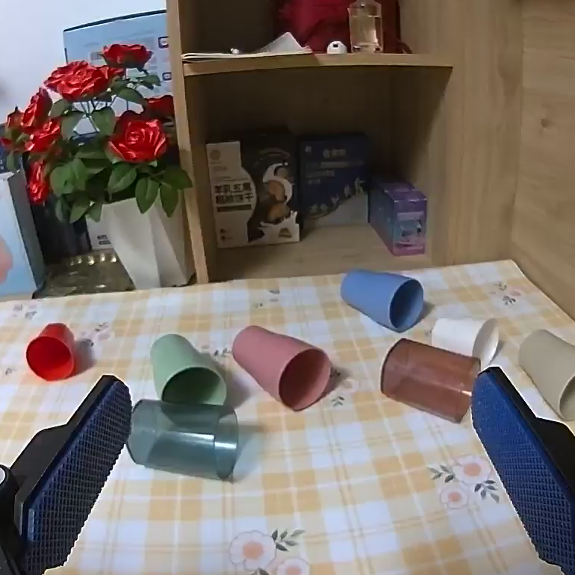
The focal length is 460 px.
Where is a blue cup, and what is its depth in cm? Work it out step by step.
Position in the image: (393, 300)
Opposite edges: (341, 284), (422, 311)
Apparent span = sqrt((422 - 341)**2 + (311 - 284)**2) = 85 px
True span ~ 12.2 cm
Depth = focal length * true span / apparent span = 460 * 12.2 / 85 = 66.0 cm
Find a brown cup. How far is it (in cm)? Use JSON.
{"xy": [426, 378], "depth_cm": 44.8}
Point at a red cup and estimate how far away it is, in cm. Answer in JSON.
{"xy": [53, 351], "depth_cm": 55.3}
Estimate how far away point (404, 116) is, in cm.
90.8
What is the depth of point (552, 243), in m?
0.644
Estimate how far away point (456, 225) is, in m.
0.761
